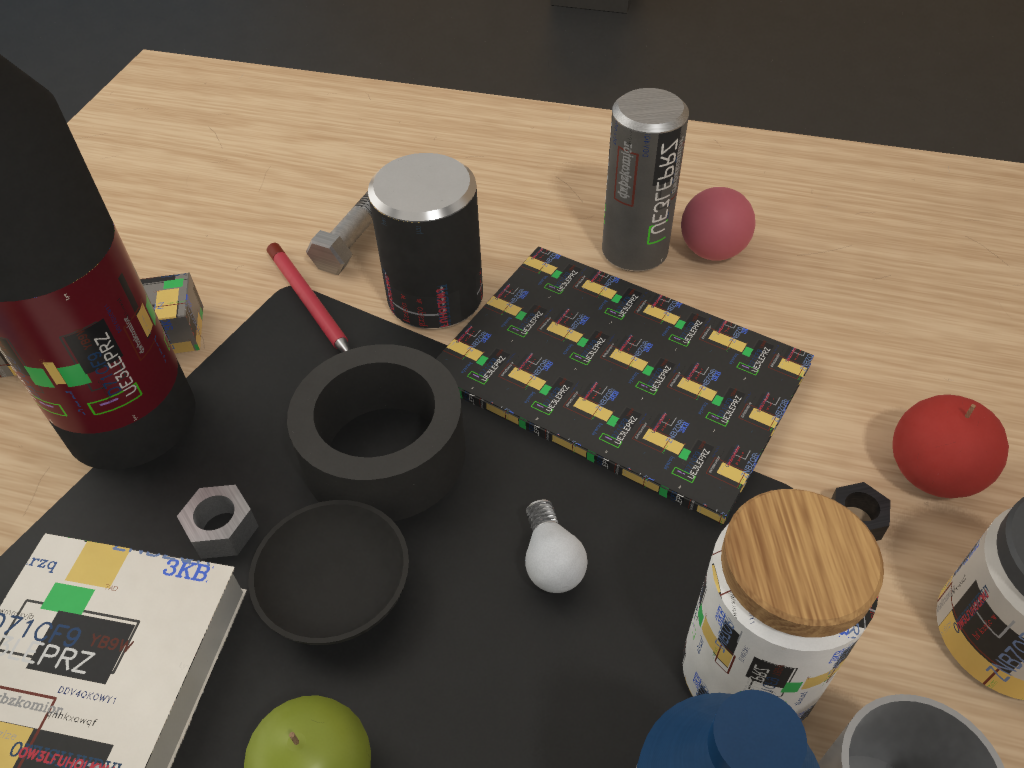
camera to the ball at column 718, row 223 distance pls
Use metres.
Answer: 0.659 meters
Is the can at column 643, row 177 more remote from the camera than the bowl at column 329, row 572?
Answer: yep
Can you tell how far point column 236, row 533 is from the camera? Use metres.
Answer: 0.528 meters
Find the distance between point column 947, row 390 and the camera. Use metres.
Answer: 0.610 meters
For this image, determine the depth of point column 947, row 465. Use metres.
Answer: 0.516 meters
What's the distance from my viewpoint to point column 254, row 182? Use metres.
Answer: 0.781 meters
Say which is nearer to the lens: point column 891, row 416 or point column 981, row 649.
Answer: point column 981, row 649
I want to know how far point column 413, row 264 is from the camera. Use metres.
Answer: 0.605 meters
